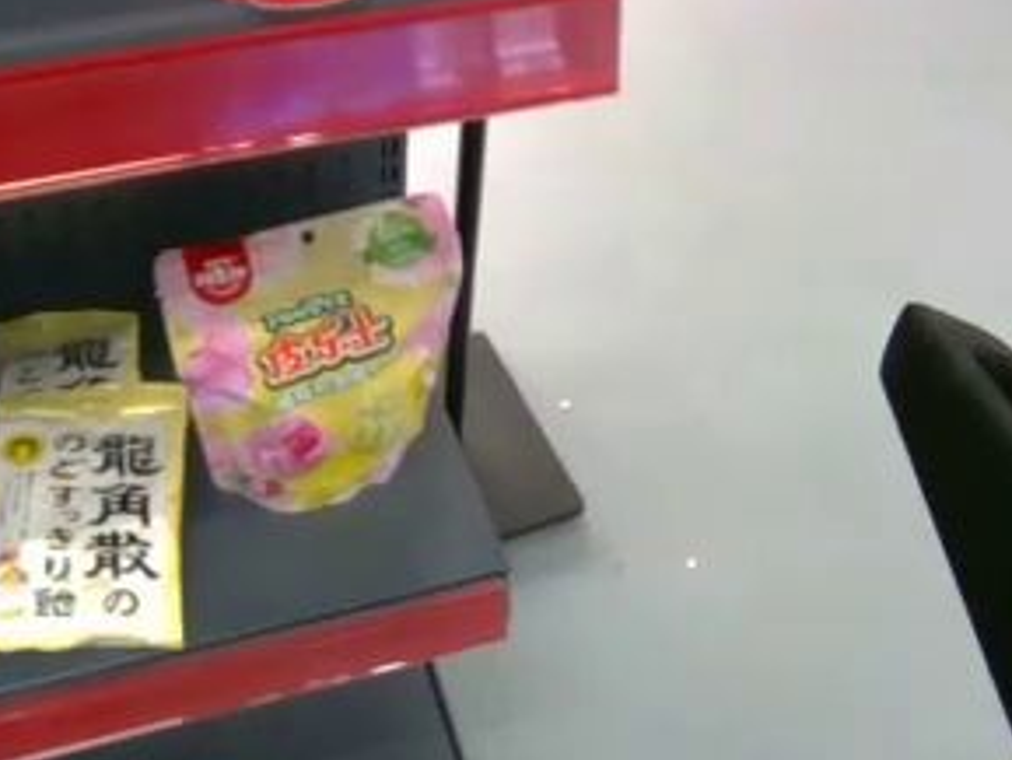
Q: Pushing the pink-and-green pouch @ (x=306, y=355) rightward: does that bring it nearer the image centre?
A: yes
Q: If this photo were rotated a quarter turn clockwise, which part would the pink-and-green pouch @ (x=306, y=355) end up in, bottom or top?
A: top
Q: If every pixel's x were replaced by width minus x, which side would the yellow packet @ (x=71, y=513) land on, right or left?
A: right
